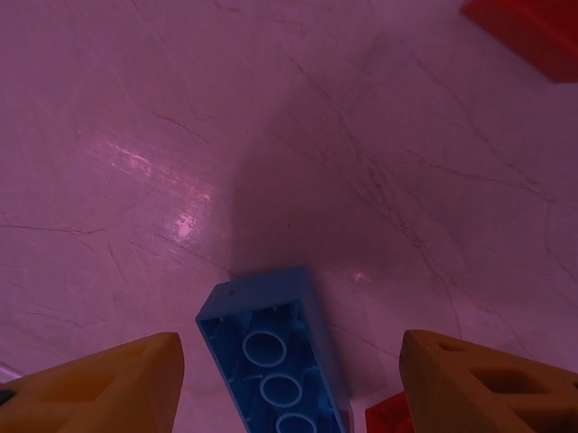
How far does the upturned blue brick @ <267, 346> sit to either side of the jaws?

0.7 cm to the left.

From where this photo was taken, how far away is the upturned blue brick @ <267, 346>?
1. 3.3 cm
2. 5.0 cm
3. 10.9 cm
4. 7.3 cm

3

